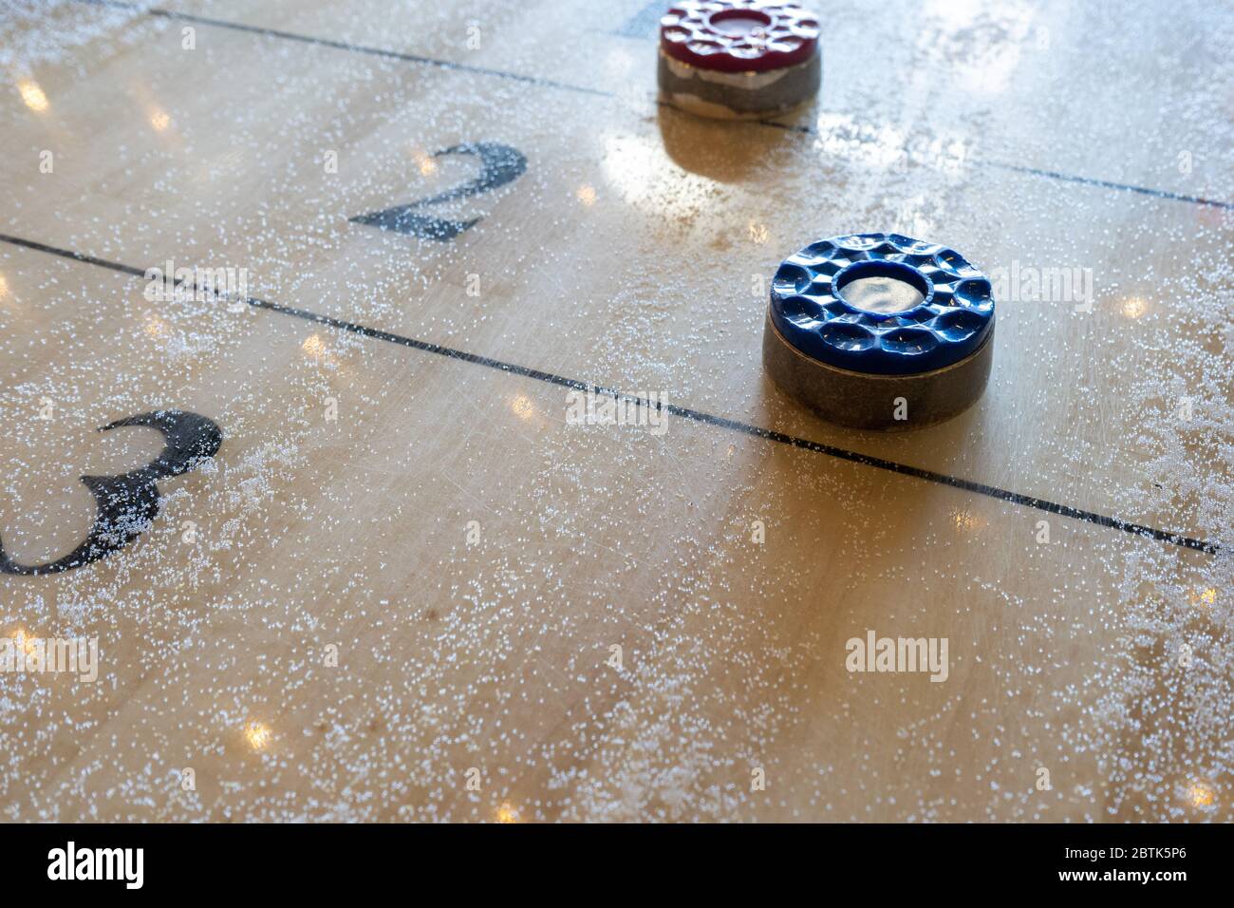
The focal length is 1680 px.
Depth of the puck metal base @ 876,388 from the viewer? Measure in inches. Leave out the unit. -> 17
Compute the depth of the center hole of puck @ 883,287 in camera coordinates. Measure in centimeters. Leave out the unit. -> 44
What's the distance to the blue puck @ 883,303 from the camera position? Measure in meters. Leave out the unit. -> 0.44
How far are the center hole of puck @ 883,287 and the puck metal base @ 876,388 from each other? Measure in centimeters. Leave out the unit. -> 3
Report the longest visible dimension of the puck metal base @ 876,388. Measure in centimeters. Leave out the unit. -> 5
